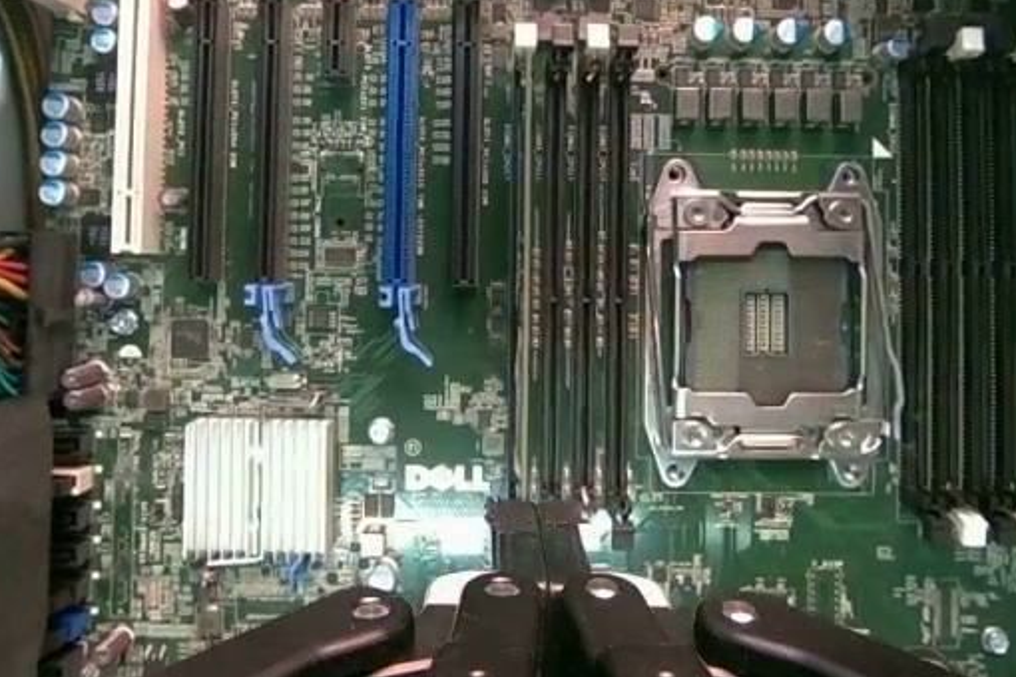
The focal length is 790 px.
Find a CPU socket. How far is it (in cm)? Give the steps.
Location: (767, 359)
Endpoints: (769, 192), (769, 458)
Size in pixels = 458 - 192 = 266 px
Physical size ~ 8.4 cm
Depth = focal length * physical size / size in pixels = 790 * 8.4 / 266 = 24.9 cm
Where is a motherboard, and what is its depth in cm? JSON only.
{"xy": [616, 196], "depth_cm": 25.0}
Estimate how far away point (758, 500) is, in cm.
24.8
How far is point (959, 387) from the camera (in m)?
0.246
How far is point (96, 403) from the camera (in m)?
0.245
